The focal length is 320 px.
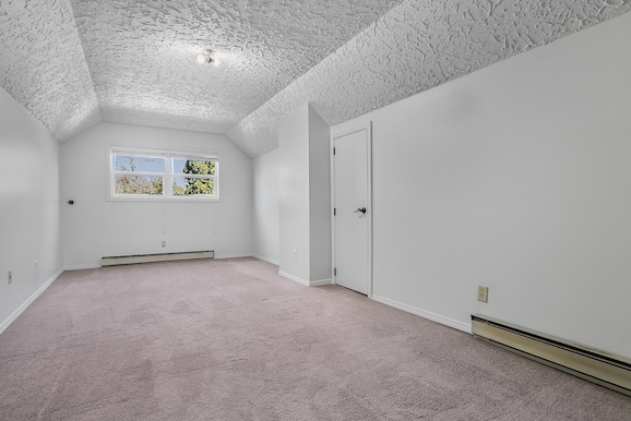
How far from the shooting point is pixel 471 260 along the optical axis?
8.09 feet

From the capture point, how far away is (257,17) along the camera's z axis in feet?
8.04

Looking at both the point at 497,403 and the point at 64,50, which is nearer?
the point at 497,403

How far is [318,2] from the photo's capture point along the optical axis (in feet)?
7.42

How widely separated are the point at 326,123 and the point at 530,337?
299cm

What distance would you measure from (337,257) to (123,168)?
4242 mm

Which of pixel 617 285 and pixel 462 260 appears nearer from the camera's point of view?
pixel 617 285

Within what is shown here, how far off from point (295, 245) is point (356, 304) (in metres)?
1.38

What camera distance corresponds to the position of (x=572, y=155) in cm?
192

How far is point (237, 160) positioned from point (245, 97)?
2.42 meters

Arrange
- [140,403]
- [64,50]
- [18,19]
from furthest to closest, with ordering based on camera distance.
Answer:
[64,50]
[18,19]
[140,403]

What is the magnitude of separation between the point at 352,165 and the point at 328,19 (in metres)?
1.60

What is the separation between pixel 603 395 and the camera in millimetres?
1642

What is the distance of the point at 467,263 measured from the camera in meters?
2.49

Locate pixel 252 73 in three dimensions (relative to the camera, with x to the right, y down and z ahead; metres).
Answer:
(-0.69, -1.50, 3.52)

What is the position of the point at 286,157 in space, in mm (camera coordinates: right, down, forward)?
(-406, -739, 4479)

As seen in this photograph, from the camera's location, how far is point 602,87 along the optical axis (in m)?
1.80

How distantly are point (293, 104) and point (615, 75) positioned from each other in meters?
3.08

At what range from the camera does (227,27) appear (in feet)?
8.45

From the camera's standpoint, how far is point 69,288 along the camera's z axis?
12.8 feet

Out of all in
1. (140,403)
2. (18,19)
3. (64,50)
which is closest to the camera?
(140,403)

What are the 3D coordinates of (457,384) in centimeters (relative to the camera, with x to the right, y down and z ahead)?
(77, 94, 173)

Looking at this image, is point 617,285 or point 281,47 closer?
point 617,285
